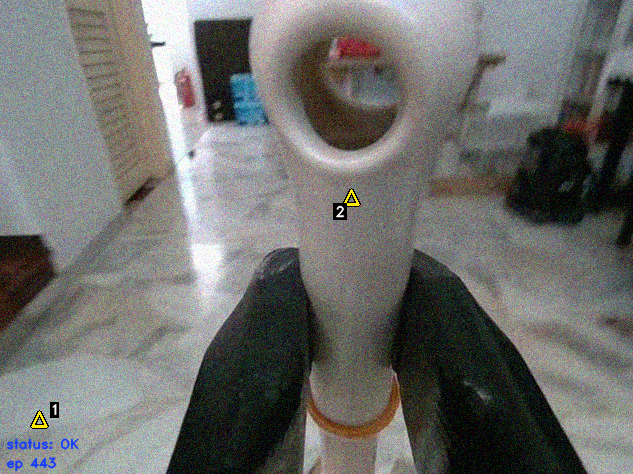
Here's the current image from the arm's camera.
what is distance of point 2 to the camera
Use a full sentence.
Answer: Point 2 is at a depth of 0.061 metres.
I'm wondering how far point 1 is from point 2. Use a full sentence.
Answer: The actual distance between point 2 and point 1 is close to 1.189 metres.
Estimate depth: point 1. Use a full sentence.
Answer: The depth of point 1 is 0.943 metres.
